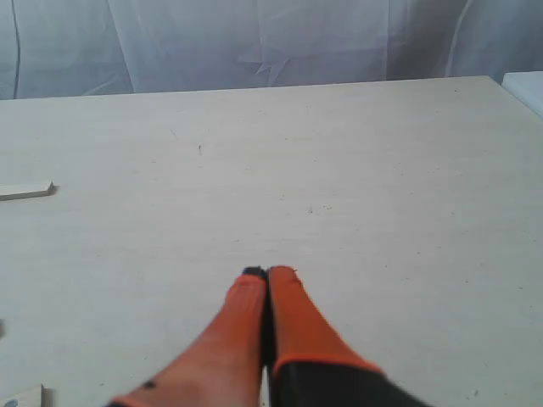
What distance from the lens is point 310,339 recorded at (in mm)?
80

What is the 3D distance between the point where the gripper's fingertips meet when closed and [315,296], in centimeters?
22.2

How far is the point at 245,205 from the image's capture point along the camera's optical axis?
42.6 centimetres

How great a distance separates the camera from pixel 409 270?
348mm

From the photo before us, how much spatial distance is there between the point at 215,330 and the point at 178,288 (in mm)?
276

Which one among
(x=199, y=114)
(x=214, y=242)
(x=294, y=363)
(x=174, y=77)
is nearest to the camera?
(x=294, y=363)

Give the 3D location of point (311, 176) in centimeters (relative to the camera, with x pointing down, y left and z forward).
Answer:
(-1.0, -4.6, 46.1)

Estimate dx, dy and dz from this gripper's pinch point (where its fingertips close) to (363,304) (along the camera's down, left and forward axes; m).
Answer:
(0.060, -0.072, 0.203)

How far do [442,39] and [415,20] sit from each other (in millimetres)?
61

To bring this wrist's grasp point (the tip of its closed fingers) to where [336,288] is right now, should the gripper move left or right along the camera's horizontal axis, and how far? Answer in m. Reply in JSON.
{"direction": "right", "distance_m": 0.054}

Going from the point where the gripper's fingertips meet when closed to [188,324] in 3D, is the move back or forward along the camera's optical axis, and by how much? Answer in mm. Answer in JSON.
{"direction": "forward", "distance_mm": 196}

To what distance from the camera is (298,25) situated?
2.321ft

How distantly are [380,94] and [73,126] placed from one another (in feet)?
1.440

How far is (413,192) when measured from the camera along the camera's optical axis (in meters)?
0.430

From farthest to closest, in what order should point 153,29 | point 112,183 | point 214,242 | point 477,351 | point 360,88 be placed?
point 153,29 → point 360,88 → point 112,183 → point 214,242 → point 477,351

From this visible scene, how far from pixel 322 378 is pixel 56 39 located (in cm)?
81.7

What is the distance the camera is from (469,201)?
0.415m

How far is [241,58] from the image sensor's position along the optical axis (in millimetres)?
742

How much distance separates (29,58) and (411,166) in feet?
2.237

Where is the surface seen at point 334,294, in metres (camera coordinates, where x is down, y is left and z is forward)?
(0.086, -0.051, 0.331)

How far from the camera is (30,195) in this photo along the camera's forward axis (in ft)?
1.484

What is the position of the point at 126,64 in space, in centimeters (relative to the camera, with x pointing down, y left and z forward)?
(-21.8, 25.8, 75.8)

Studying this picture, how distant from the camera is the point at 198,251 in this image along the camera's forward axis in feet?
1.235

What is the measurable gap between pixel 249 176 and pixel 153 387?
40.6 centimetres

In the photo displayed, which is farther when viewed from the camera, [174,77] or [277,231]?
[174,77]

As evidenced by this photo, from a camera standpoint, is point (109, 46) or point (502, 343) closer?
point (502, 343)

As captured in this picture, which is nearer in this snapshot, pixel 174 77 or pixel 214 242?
pixel 214 242
